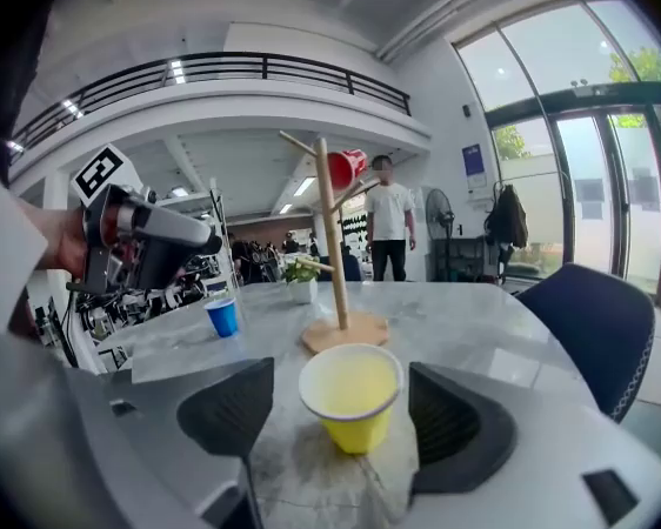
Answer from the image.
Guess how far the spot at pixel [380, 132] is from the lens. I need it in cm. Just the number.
215
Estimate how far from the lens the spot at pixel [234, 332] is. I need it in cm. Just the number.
37
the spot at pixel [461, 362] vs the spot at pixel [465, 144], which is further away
spot at pixel [465, 144]
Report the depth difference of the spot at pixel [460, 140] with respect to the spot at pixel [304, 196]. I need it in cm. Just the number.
-268
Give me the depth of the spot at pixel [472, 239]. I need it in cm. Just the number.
211
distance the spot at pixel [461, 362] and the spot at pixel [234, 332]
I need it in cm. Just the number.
44
